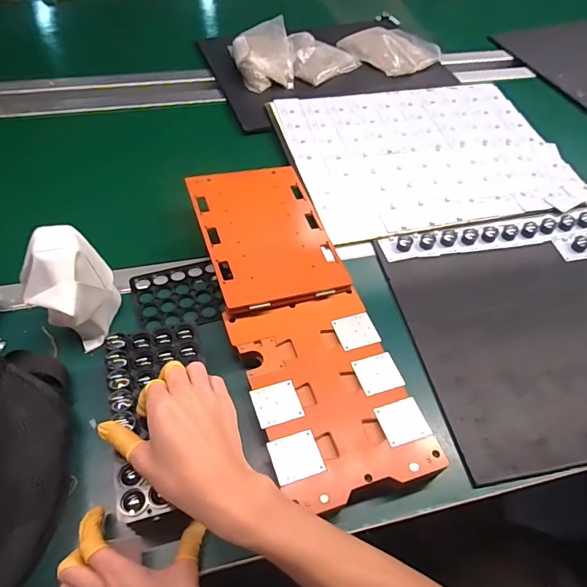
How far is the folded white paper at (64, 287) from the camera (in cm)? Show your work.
Opposite edges: (28, 243), (117, 312)
Physical size ≈ 12.7 cm
Apparent size = √((117 - 28)² + (312 - 243)²) = 113 px
Focal length ≈ 430 px
Distance = focal length × physical size / apparent size = 430 × 12.7 / 113 = 48.3 cm
